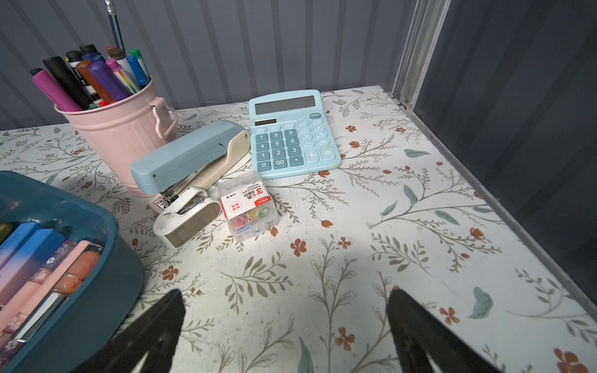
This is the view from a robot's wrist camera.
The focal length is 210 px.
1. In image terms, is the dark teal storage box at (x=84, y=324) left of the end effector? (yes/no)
Yes.
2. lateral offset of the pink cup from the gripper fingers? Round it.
Left 17cm.
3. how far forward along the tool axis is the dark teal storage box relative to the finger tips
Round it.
Roughly 2cm.
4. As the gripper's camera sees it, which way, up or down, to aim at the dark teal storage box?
Down.
